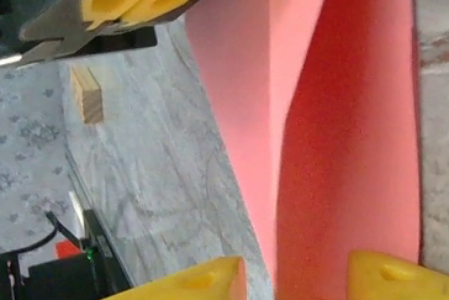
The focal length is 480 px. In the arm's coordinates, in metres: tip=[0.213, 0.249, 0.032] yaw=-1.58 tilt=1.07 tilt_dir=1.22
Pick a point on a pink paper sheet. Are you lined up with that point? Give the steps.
Pink paper sheet: pixel (304, 41)
Where the gripper would land if lowered vertically: (357, 257)
Error right in the picture ~ -0.014 m
Error up in the picture ~ 0.045 m
Picture right, in the arm's axes = (cos(yaw), sin(yaw)) = (cos(-1.58), sin(-1.58)) = (-0.009, -1.000)
Picture up, in the arm's axes = (-sin(yaw), cos(yaw)) = (1.000, -0.009)
Move = error right * picture right + error up * picture up = -0.014 * (-0.009, -1.000) + 0.045 * (1.000, -0.009) = (0.045, 0.014) m
New position = tip + move = (0.213, 0.249) + (0.045, 0.014) = (0.258, 0.263) m
Distance to move = sqrt(0.045**2 + 0.014**2) = 0.047 m
Lined up (within 0.02 m)? 0.047 >= 0.02, so no
